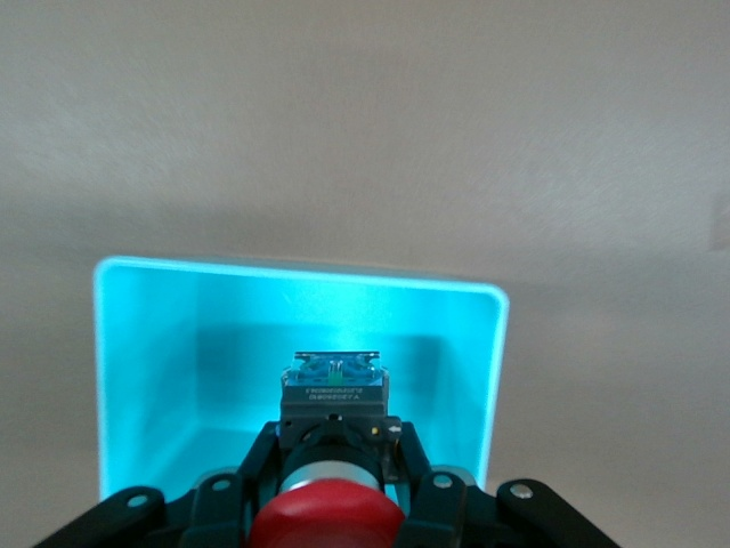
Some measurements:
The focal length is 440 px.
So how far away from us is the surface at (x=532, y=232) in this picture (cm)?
21.7 cm or so.
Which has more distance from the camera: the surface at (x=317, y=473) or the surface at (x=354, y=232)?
I'd go with the surface at (x=354, y=232).
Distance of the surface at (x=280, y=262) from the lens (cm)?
Estimated at 21.9 cm.
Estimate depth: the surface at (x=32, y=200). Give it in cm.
Looks like 21.3 cm.
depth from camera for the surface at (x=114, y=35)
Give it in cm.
About 20.2 cm.
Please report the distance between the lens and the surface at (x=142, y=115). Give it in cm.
20.7 cm or so.
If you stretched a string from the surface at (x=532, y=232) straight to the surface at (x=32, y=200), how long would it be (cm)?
24.5 cm or so.
